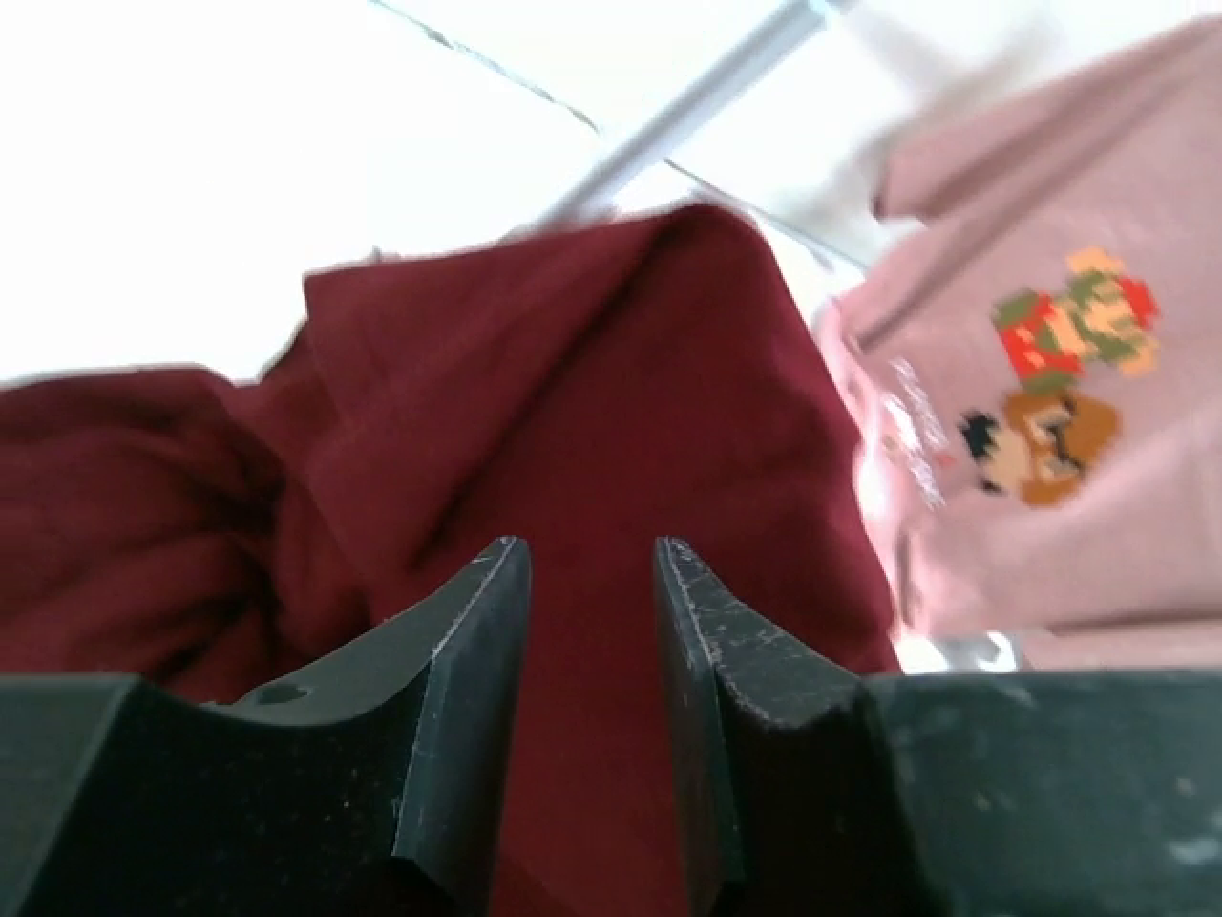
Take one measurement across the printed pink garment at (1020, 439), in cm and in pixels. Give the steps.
Real span ≈ 42.2 cm
Endpoints: (1020, 98), (1020, 650)
Span in the image = 650 − 98 = 552 px
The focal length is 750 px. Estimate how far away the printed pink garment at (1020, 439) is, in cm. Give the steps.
Depth = focal length × real span ÷ span in the image = 750 × 42.2 ÷ 552 = 57.3 cm
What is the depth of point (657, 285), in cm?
17.3
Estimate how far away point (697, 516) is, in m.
0.167
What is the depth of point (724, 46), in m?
0.221
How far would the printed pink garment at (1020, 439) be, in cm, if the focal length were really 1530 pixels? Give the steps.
Depth = focal length × real span ÷ span in the image = 1530 × 42.2 ÷ 552 = 117.0 cm
